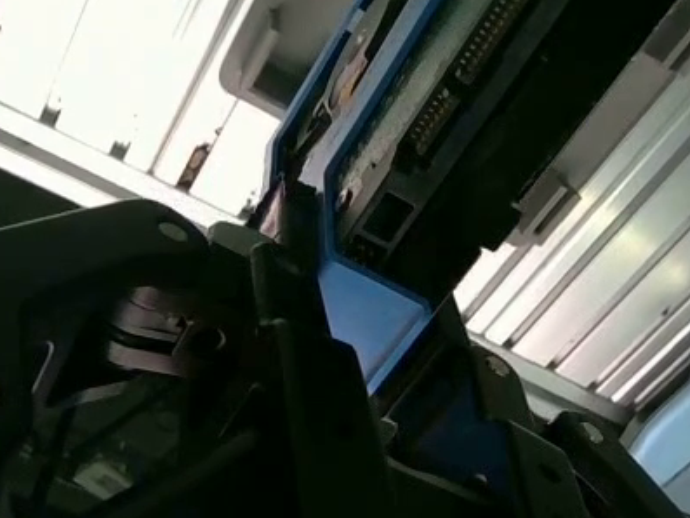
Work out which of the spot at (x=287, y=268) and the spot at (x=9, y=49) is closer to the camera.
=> The spot at (x=287, y=268).
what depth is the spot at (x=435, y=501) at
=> 9.0 centimetres.
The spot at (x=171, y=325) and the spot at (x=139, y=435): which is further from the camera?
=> The spot at (x=139, y=435).
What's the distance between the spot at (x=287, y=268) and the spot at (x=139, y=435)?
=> 157.5 centimetres.
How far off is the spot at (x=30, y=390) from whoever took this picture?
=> 7.2 centimetres.
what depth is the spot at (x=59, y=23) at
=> 34.5 centimetres.
